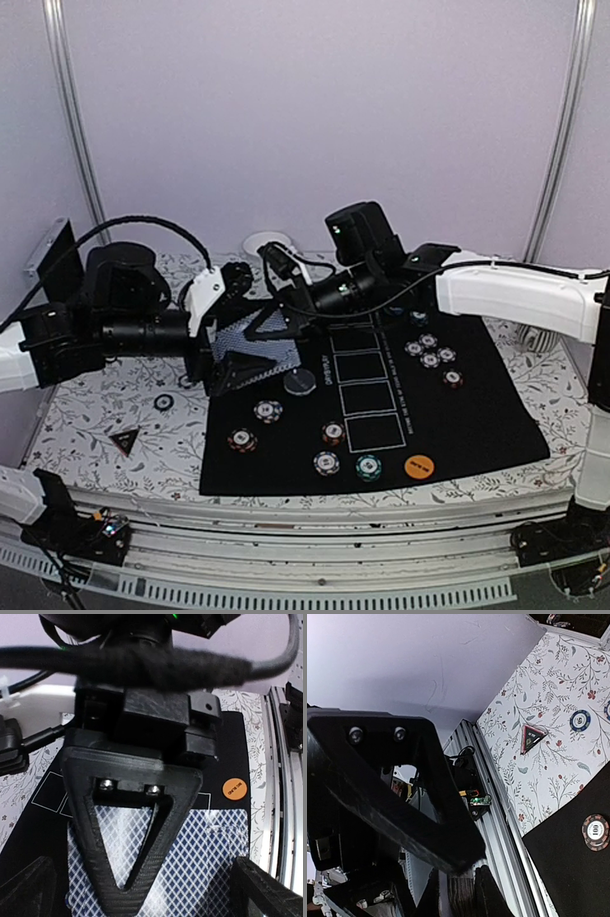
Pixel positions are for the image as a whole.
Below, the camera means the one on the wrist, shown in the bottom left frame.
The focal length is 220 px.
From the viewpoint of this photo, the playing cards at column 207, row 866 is 10 centimeters away.
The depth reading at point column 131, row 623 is 12 centimeters.
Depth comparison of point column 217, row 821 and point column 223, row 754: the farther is point column 223, row 754.
